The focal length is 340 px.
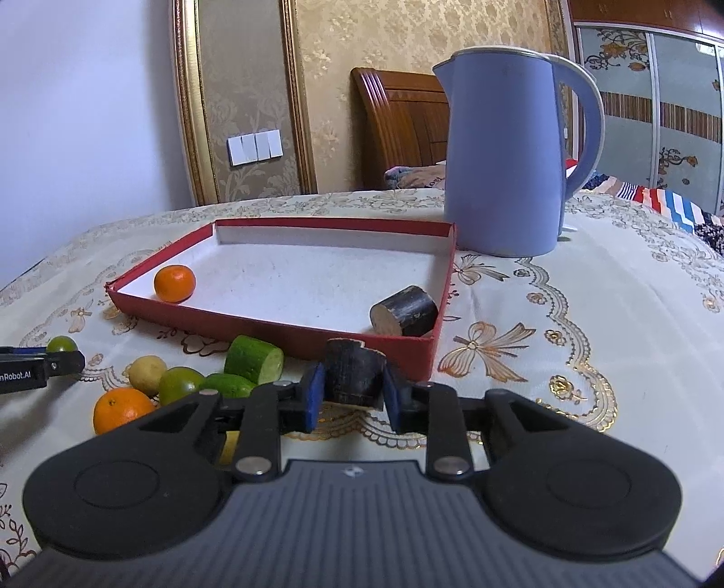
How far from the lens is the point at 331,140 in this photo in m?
1.154

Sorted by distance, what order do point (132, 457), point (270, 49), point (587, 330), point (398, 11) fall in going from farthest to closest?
point (398, 11) → point (270, 49) → point (587, 330) → point (132, 457)

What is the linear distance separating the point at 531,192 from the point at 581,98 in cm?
14.8

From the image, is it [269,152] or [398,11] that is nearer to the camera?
[269,152]

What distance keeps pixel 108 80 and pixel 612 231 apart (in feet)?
4.258

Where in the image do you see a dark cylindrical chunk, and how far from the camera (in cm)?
(352, 376), 12.8 cm

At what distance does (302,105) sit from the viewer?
39.08 inches

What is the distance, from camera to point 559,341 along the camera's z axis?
0.689 ft

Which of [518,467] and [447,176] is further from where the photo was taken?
[447,176]

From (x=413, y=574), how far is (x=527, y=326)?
0.234m

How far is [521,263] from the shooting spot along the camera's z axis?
0.326 metres

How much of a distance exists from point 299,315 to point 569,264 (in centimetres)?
28.5

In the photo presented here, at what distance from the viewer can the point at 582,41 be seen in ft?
6.708

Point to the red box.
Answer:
[290, 324]

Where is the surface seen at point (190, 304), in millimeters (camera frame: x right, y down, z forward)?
(-161, 16, 306)

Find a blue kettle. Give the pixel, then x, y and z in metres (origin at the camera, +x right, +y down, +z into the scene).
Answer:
(507, 154), at (0.160, -0.139, 0.305)

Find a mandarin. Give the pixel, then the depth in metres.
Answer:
(174, 283), 0.298 metres

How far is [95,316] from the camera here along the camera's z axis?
301 millimetres

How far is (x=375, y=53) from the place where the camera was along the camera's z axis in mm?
1120

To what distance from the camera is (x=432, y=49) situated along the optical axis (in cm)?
126.2

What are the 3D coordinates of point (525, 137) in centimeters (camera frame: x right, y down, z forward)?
(17.7, -15.6, 29.1)
